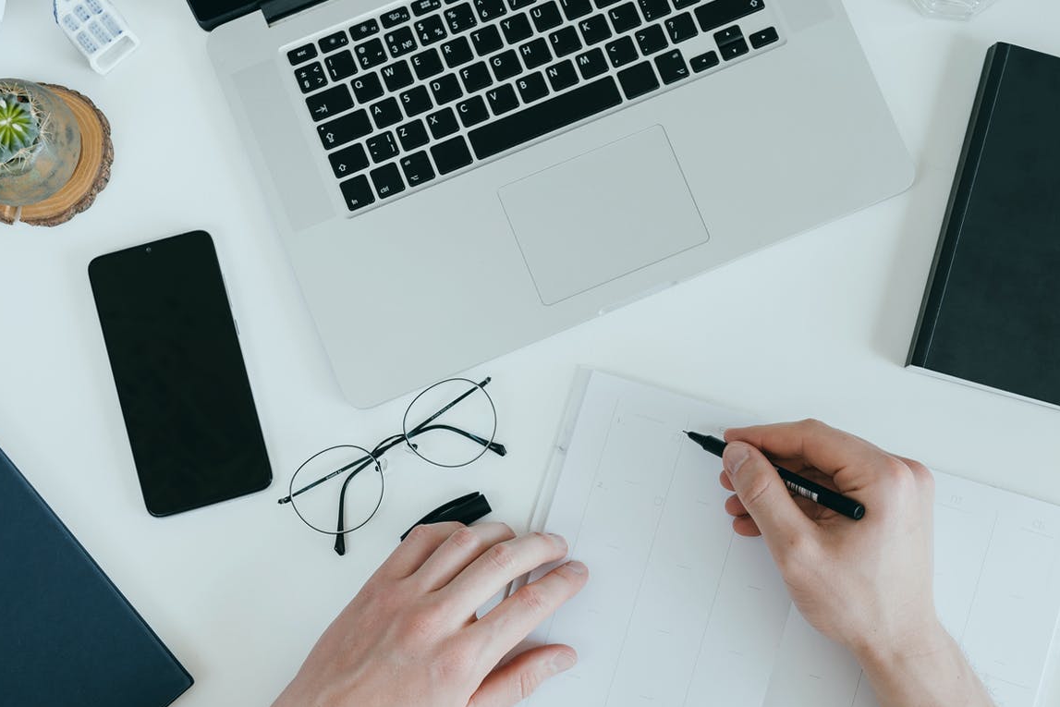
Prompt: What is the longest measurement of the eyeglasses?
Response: 13.1 cm

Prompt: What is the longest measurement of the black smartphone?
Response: 15.5 cm

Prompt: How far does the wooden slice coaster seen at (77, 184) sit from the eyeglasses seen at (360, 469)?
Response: 22.9 cm

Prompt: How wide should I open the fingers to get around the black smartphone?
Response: 7.2 cm

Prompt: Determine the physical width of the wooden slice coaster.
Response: 7.9 cm

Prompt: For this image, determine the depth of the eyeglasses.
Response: 66.8 cm

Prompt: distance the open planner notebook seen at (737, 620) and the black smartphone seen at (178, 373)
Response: 35.2 cm

